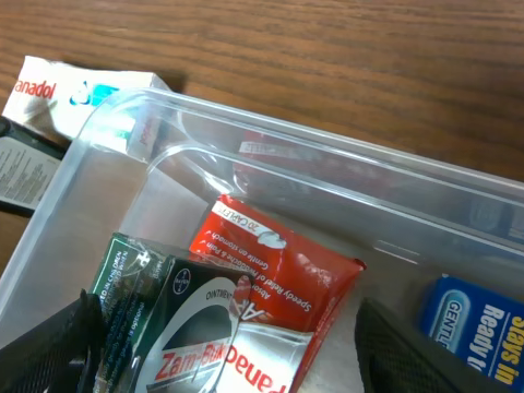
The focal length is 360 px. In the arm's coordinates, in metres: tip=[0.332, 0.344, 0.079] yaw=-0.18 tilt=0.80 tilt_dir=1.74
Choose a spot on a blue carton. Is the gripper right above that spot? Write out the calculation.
Blue carton: at (514, 343)
Going straight down, the gripper lands at: (271, 320)
Error right in the image: about 0.080 m
Error up in the image: about -0.007 m
Image right, in the arm's axes = (cos(yaw), sin(yaw)) = (cos(-0.18), sin(-0.18)) = (0.984, -0.179)
Image up, in the arm's axes = (-sin(yaw), cos(yaw)) = (0.179, 0.984)
Move = error right * image right + error up * image up = 0.080 * (0.984, -0.179) + (-0.007) * (0.179, 0.984) = (0.077, -0.021) m
New position = tip + move = (0.332, 0.344) + (0.077, -0.021) = (0.409, 0.323) m
Distance to move = sqrt(0.077^2 + (-0.021)^2) = 0.080 m
Lined up (within 0.02 m)? 0.080 >= 0.02, so no
